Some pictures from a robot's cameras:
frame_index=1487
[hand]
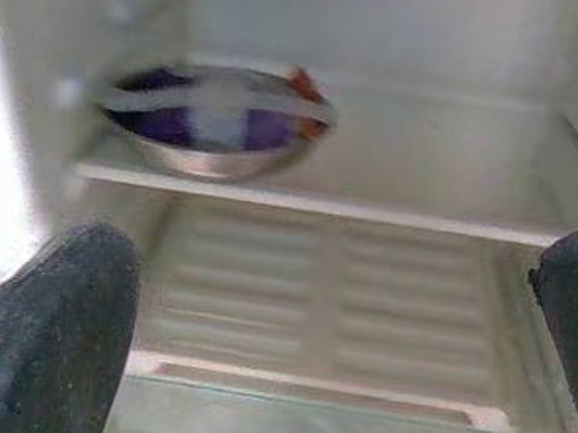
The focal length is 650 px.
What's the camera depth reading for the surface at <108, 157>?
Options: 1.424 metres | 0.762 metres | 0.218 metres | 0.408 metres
0.408 metres
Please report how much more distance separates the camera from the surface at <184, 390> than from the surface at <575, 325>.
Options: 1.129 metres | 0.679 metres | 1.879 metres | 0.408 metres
0.408 metres
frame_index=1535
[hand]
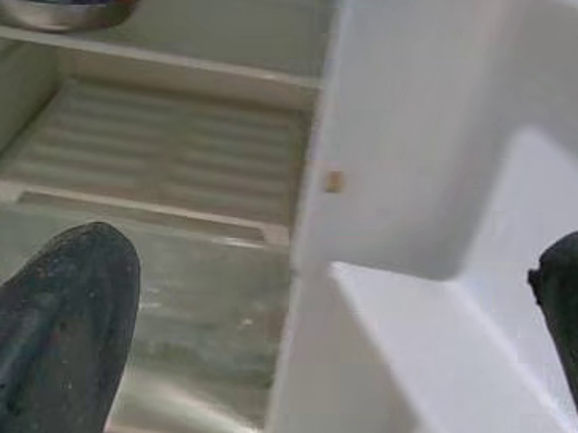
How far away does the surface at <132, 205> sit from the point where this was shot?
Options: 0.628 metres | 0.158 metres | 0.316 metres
0.628 metres
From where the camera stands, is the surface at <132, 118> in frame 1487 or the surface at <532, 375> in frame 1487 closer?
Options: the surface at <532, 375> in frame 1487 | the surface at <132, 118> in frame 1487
the surface at <132, 118> in frame 1487
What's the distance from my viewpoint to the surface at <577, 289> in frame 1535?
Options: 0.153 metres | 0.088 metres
0.088 metres
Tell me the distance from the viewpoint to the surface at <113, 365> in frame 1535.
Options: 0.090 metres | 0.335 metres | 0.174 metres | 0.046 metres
0.090 metres
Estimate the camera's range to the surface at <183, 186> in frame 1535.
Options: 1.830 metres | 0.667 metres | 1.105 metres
0.667 metres
